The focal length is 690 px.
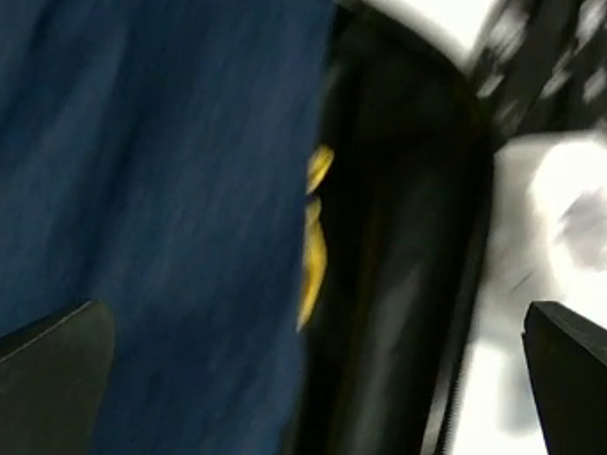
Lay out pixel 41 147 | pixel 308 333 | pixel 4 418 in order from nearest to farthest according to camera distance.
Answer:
1. pixel 4 418
2. pixel 41 147
3. pixel 308 333

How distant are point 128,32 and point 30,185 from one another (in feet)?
0.228

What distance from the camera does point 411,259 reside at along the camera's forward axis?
13.59 inches

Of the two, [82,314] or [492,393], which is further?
[492,393]

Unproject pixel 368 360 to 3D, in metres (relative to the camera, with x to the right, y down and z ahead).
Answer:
(0.031, 0.063, 0.327)

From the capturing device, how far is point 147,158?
0.248 meters

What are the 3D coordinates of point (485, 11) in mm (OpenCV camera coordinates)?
(139, -164, 520)

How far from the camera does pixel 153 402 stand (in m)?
0.229

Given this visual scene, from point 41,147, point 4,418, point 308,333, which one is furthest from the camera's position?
point 308,333

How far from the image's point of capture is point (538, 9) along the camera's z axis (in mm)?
523

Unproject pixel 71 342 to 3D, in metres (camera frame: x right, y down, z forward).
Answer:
(-0.044, 0.022, 0.133)

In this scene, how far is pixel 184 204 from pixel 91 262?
37 mm

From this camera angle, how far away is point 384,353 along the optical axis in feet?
1.075

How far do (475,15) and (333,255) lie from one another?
253 mm

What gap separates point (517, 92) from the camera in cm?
49.0

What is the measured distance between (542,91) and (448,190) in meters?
0.191

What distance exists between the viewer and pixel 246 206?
25.1cm

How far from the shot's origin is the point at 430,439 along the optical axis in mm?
304

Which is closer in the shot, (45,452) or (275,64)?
(45,452)

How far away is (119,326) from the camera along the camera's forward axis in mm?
234

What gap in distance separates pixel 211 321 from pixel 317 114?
0.088 metres

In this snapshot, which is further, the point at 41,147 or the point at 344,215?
the point at 344,215

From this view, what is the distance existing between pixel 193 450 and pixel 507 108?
13.81 inches
